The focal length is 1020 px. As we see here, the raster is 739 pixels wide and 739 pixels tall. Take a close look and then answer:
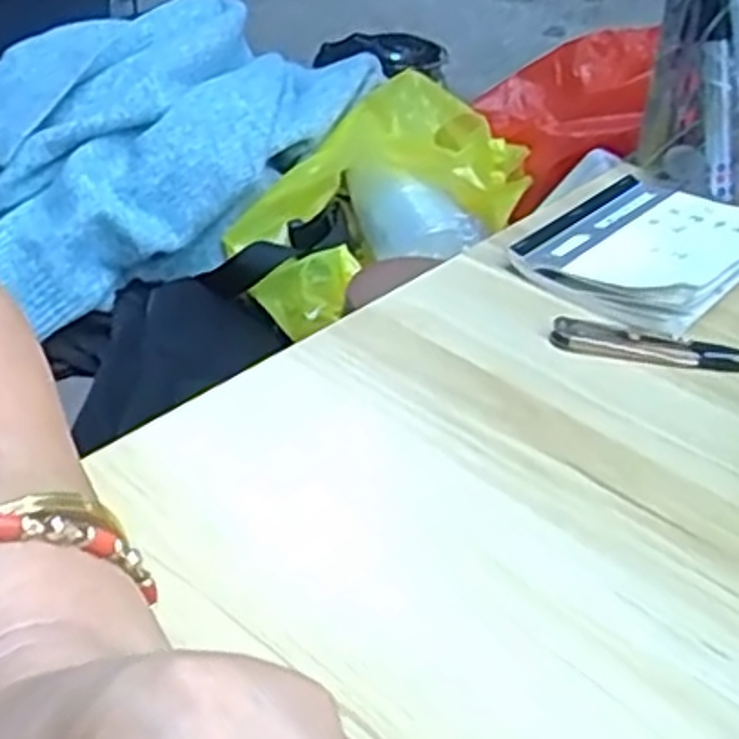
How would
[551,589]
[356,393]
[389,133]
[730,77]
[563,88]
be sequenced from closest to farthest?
1. [551,589]
2. [356,393]
3. [730,77]
4. [389,133]
5. [563,88]

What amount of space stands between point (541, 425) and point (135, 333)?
1.010 feet

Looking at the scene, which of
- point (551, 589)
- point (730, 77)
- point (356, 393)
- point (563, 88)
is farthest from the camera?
point (563, 88)

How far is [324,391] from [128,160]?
352mm

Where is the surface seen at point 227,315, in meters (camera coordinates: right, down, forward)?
(-0.099, -0.038, 0.702)

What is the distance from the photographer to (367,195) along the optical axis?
767 millimetres

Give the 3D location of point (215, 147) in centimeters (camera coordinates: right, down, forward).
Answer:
(-11.2, -16.1, 73.2)

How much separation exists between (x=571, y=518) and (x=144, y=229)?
1.380 ft

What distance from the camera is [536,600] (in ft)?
1.226

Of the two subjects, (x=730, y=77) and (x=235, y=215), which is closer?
(x=730, y=77)

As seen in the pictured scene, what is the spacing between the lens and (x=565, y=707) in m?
0.340

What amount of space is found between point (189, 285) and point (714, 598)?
0.434m

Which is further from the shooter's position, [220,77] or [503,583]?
[220,77]

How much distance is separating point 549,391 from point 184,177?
1.173 feet

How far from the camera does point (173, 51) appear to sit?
0.763 m

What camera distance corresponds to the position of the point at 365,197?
0.768 meters

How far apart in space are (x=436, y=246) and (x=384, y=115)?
0.167 meters

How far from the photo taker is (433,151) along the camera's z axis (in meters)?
0.716

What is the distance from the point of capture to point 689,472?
0.438m

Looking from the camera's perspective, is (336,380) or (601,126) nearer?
(336,380)

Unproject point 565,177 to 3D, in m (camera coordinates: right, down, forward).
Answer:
(0.147, -0.145, 0.775)

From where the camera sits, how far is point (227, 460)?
1.444ft

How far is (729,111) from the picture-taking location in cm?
60.5
